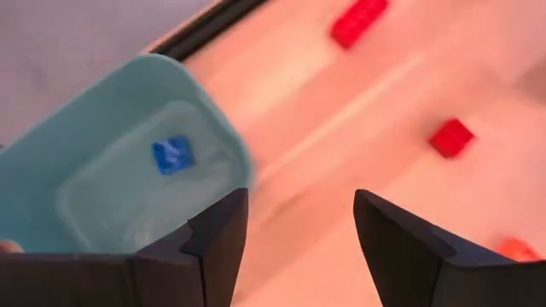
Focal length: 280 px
* **distance between the point at (442, 22) and the point at (31, 67) (centimeters):** 141.6
* **larger camera distance the point at (14, 83) or the point at (242, 144):** point at (14, 83)
* **lens-to-blue block distance (centimeters):** 26.9
